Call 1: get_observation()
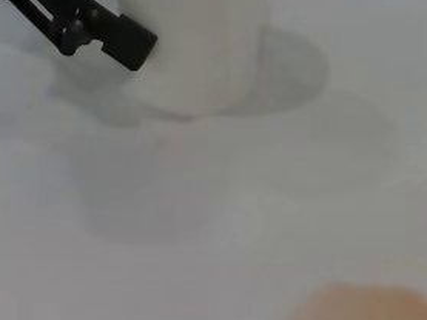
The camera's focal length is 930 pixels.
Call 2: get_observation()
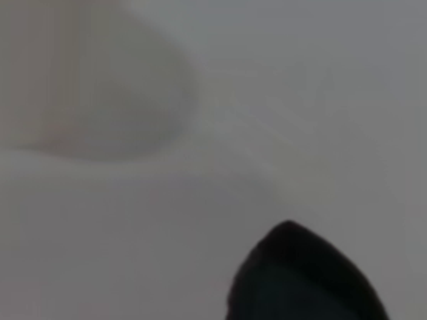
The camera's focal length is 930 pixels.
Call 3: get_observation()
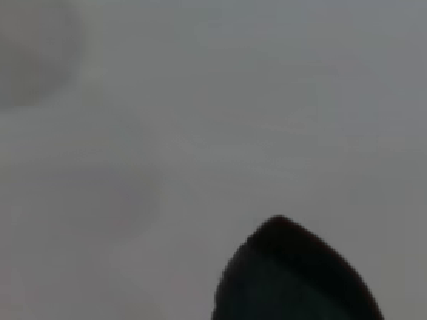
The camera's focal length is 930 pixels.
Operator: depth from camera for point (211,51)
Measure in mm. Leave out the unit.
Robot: 307
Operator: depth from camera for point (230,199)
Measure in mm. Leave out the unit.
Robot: 270
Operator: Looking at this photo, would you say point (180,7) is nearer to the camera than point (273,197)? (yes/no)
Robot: no
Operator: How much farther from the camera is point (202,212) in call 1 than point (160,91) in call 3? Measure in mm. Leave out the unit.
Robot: 71
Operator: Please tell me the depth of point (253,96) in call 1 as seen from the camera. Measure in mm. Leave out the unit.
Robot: 414
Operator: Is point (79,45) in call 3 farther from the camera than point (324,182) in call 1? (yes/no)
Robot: no
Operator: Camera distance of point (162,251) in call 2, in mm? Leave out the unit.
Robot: 259
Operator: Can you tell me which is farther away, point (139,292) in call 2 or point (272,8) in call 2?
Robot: point (272,8) in call 2
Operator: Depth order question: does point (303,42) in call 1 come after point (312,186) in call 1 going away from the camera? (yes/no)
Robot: yes
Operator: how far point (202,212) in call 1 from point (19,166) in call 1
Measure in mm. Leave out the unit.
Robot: 82
